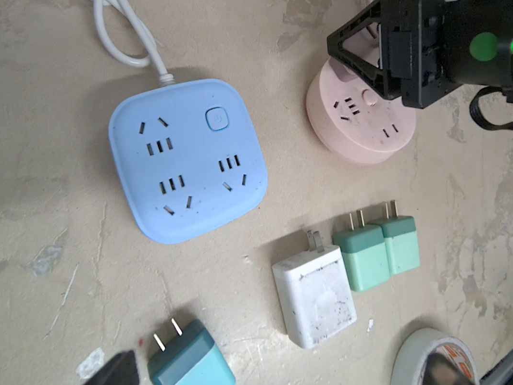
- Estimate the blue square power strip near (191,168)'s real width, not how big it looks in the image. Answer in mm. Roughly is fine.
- 96mm
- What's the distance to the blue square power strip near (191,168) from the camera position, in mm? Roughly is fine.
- 222mm
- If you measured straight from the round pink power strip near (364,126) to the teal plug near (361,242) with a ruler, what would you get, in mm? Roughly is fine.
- 96mm
